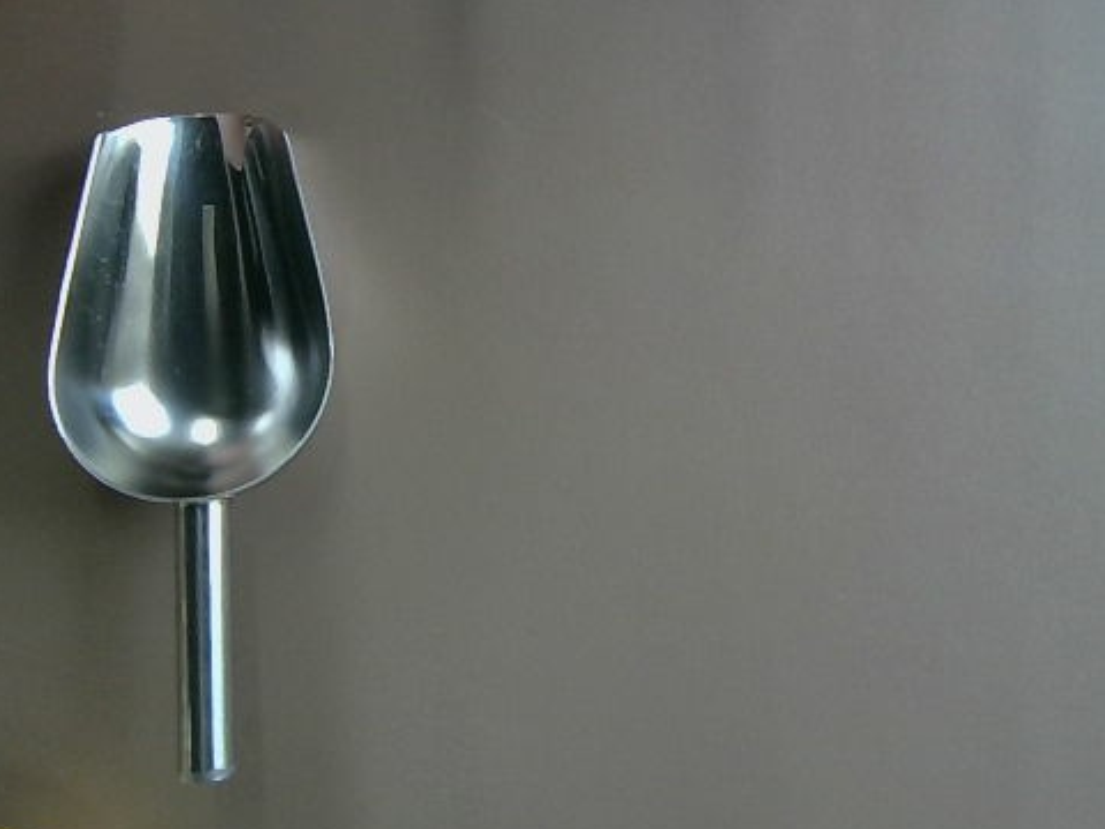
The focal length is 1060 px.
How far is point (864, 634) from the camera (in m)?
0.44
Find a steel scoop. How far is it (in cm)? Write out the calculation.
Location: (189, 348)
Opposite edges: (53, 414), (285, 461)
Apparent span = sqrt((285 - 53)^2 + (461 - 414)^2) = 237 px
Actual span: about 8.1 cm
Distance from the camera = focal length * actual span / apparent span = 1060 * 8.1 / 237 = 36.2 cm
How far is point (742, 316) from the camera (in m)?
0.44
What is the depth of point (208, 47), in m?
0.41
